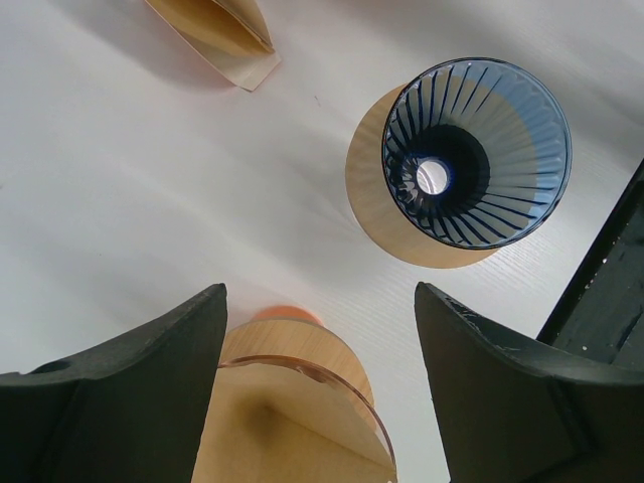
**Question:** Tell me how far into the scene the surface at 390,140 sits, measured from the camera. I need it in centimetres.
**Answer:** Approximately 20.3 cm

**Question:** Give me the range from the camera to the surface at 295,310. I need it in centimetres.
**Answer:** Approximately 38.2 cm

**Question:** Need depth of the surface at 283,375 from the camera. I need it in centimetres.
**Answer:** Approximately 18.1 cm

**Question:** Compare the surface at 231,381 with the surface at 494,421: which one is closer to the camera?
**Answer:** The surface at 494,421

**Question:** Which of these two is further from the camera: the surface at 357,175, the surface at 144,312?
**Answer:** The surface at 144,312

**Question:** Judging from the image, how far is the surface at 357,175 from the surface at 390,140, in centimetres?
**Answer:** Approximately 4.7 cm

**Question:** What's the 3D distance the surface at 494,421 to the surface at 231,381, in centimetres?
**Answer:** Approximately 13.4 cm

